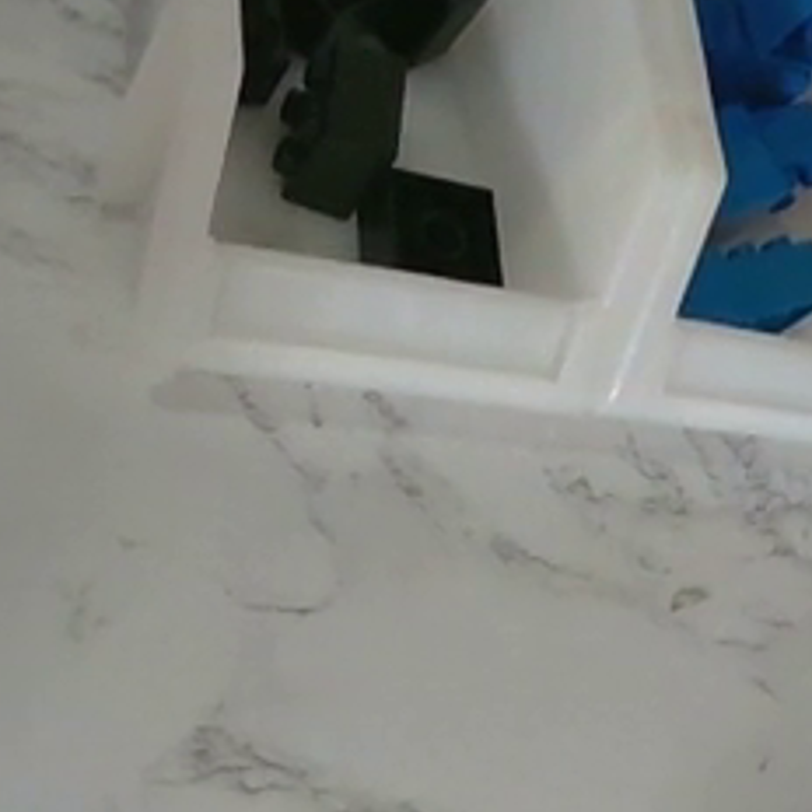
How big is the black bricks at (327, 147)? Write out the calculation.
Physical span: about 4.4 cm
Opposite edges: (294, 202), (387, 54)
Span in pixels = sqrt((387 - 294)^2 + (202 - 54)^2) = 175 px
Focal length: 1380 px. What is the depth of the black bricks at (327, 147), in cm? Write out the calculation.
Depth = focal length * physical span / span in pixels = 1380 * 4.4 / 175 = 34.7 cm
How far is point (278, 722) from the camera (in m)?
0.309
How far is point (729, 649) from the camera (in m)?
0.385
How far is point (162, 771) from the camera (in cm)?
29.2
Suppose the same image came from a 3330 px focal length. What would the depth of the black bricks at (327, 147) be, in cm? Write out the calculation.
Depth = focal length * physical span / span in pixels = 3330 * 4.4 / 175 = 83.7 cm
